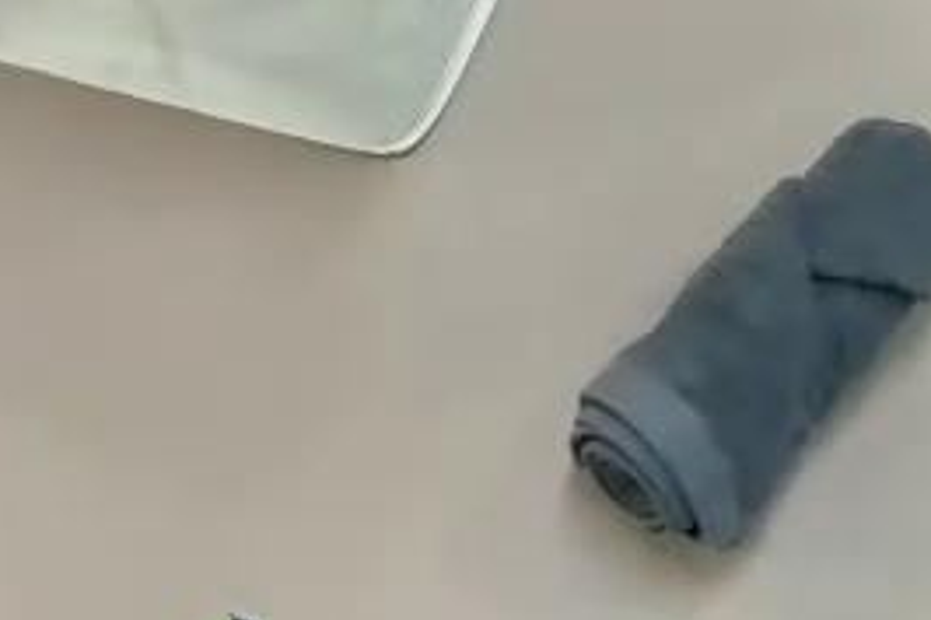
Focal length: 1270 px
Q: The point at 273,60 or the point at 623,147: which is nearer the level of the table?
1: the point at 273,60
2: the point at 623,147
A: 2
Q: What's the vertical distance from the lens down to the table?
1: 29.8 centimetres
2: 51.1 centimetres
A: 2
